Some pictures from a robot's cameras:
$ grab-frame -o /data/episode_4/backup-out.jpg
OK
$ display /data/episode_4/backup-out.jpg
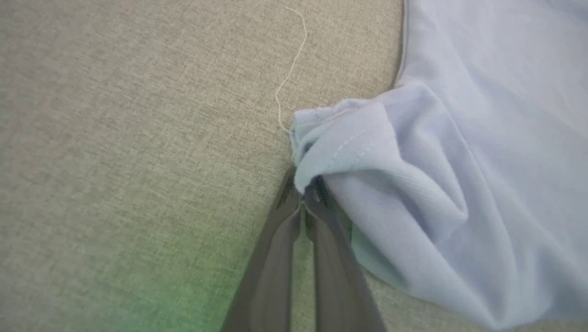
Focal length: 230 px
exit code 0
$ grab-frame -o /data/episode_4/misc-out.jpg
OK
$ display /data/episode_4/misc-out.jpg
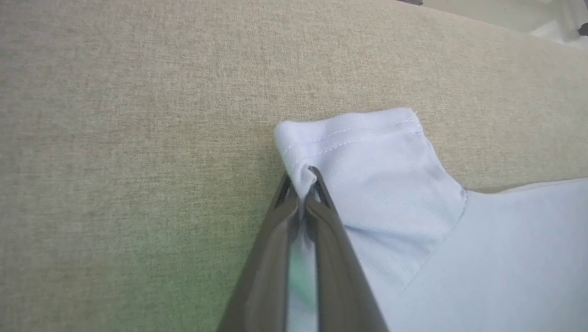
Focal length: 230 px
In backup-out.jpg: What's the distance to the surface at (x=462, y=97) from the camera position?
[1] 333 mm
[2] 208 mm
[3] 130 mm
3
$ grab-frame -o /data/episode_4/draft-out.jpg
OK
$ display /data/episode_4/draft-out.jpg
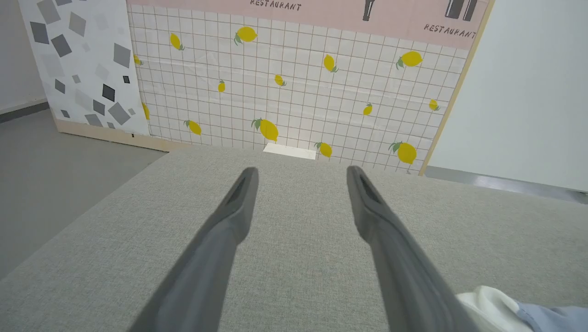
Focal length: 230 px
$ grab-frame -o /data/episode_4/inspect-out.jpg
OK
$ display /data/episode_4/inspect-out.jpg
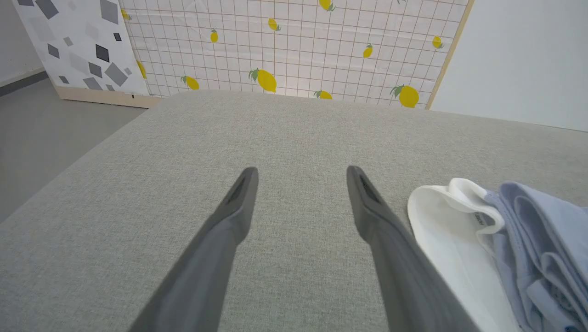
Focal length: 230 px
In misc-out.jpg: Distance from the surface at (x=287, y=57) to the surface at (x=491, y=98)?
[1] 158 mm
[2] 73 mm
1
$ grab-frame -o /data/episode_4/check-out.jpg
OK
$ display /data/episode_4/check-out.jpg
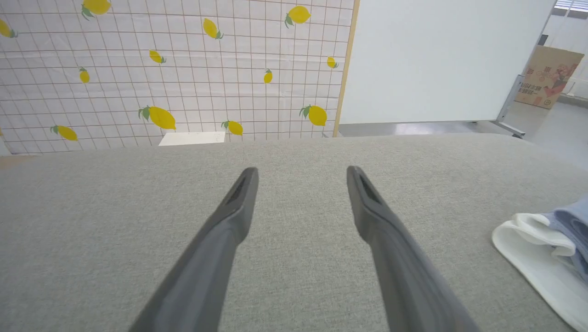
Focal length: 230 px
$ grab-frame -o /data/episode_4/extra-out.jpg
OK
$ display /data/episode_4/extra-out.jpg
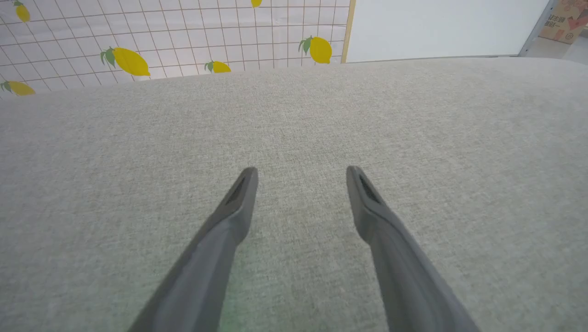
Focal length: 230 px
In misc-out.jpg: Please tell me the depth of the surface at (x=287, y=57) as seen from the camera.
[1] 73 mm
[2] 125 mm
2
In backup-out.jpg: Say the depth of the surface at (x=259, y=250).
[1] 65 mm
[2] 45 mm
1
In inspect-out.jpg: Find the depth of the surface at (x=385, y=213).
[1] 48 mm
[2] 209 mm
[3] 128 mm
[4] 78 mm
4
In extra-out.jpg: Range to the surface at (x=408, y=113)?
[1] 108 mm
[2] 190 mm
2
